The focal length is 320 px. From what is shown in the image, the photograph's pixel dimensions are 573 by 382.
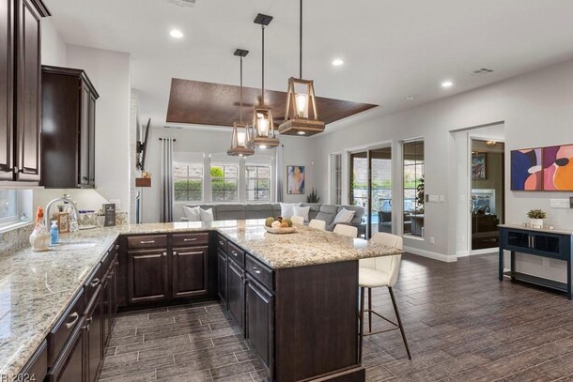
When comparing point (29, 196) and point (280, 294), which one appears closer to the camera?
point (280, 294)

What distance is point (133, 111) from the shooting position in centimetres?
463

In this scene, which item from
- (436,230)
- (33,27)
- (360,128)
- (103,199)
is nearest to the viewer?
(33,27)

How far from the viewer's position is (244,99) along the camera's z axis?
6.07 m

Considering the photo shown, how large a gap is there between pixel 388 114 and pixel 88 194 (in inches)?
231

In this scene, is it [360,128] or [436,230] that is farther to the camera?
[360,128]

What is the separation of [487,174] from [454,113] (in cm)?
194

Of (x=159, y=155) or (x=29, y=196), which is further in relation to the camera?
(x=159, y=155)

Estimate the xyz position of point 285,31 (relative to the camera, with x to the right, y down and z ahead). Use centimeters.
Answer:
(-2, -166, 332)

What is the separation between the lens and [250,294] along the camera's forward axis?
7.90ft

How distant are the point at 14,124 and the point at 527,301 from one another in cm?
493

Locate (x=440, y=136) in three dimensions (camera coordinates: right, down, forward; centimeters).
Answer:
(279, -99, 585)

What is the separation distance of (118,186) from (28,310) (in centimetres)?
278

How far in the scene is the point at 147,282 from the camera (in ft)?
11.1

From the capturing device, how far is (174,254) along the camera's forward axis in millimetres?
3466

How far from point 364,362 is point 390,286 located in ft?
1.99

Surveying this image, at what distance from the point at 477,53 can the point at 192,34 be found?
3.33m

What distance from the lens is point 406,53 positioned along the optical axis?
153 inches

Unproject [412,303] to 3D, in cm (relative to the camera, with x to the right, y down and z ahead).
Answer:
(144, 128, 367)

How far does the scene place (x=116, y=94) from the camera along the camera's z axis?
378 cm

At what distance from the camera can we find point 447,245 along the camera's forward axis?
226 inches

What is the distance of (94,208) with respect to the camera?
3655 mm

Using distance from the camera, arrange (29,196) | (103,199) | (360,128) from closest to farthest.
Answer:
(29,196) < (103,199) < (360,128)
